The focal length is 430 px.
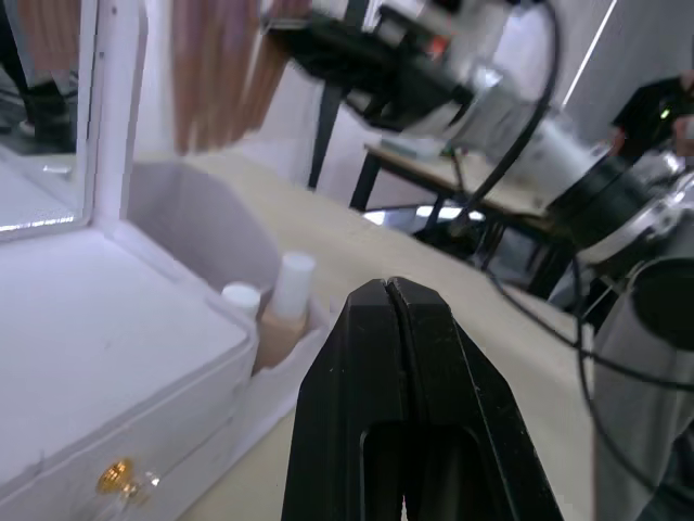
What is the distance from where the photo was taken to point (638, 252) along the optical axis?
0.933 ft

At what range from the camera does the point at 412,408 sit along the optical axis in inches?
2.38

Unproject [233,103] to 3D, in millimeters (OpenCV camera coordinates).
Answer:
(-60, -80, 222)

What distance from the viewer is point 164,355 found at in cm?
18.2

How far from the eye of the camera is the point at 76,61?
0.210 metres

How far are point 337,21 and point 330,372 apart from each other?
0.227 m

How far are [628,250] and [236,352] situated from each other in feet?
0.856

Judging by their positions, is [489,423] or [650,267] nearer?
[489,423]

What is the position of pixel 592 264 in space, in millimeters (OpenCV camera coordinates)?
(175, 5, 304)

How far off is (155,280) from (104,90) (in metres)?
0.101

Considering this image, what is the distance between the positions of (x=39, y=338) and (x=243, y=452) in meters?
0.159

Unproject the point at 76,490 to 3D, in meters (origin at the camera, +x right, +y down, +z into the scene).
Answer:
(-0.095, 0.081, 0.147)

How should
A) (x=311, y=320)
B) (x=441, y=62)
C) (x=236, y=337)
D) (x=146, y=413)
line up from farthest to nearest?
(x=311, y=320), (x=441, y=62), (x=236, y=337), (x=146, y=413)

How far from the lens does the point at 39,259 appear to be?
210 millimetres

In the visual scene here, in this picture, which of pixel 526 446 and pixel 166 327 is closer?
pixel 526 446

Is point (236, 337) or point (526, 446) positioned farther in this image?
point (236, 337)

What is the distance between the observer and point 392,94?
0.862 ft

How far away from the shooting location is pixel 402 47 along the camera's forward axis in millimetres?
252

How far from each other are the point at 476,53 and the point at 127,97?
0.206 m

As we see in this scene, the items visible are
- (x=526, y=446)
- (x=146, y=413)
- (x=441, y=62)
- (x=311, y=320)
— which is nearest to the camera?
(x=526, y=446)

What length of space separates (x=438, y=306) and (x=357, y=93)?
8.45 inches

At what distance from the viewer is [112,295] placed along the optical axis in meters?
0.205

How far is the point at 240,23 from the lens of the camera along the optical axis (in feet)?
0.665
